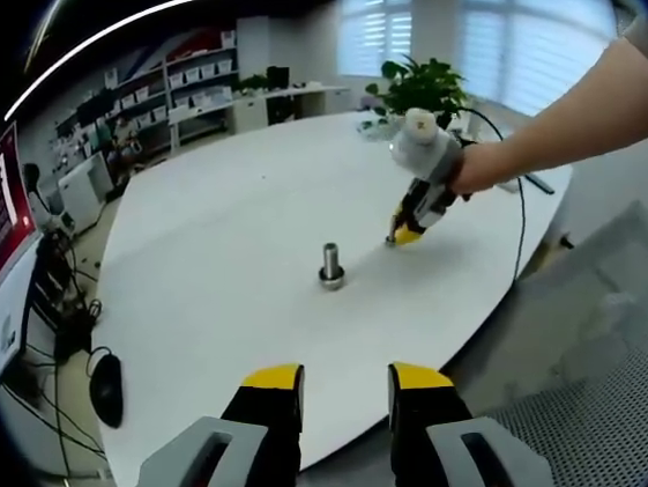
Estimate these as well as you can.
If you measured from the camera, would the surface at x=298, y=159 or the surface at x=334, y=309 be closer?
the surface at x=334, y=309
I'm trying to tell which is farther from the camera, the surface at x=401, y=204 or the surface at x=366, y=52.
the surface at x=366, y=52
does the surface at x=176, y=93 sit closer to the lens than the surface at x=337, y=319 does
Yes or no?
no
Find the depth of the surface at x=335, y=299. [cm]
around 33.0 cm
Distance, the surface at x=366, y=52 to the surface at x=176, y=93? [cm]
around 384.4 cm
